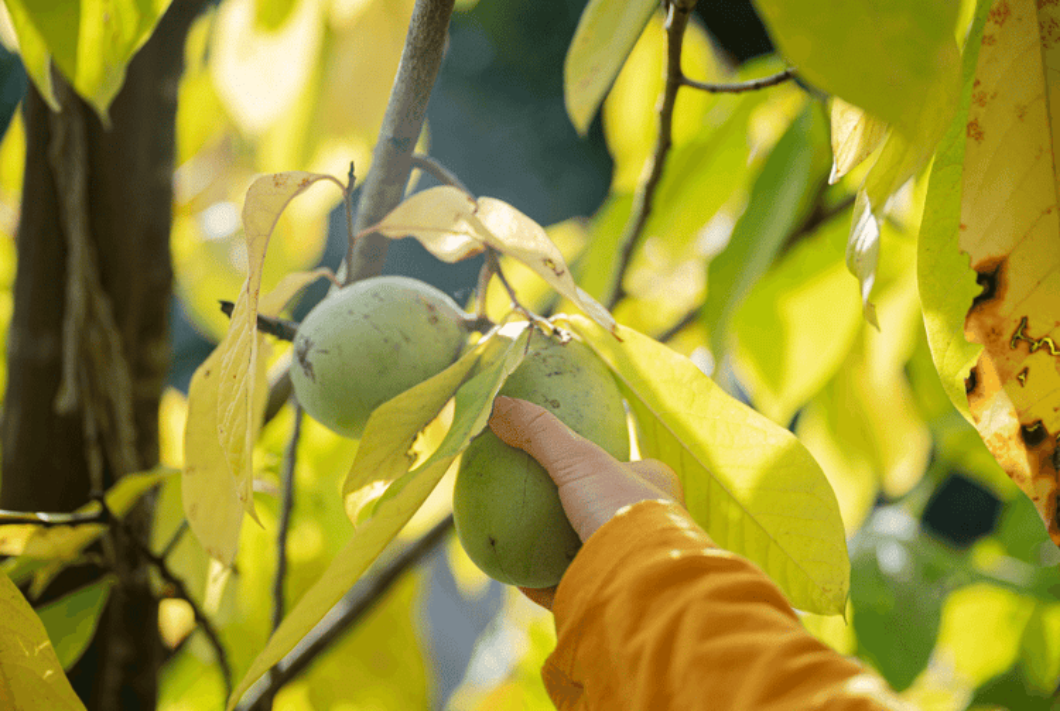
the green leaf @ [732, 469] depth value ... 41 cm
the unripe fruit @ [520, 485] est. width ... 7 cm
max dimension of the unripe fruit @ [520, 485] ... 11 cm
distance camera to the unripe fruit @ [520, 485] ... 39 cm
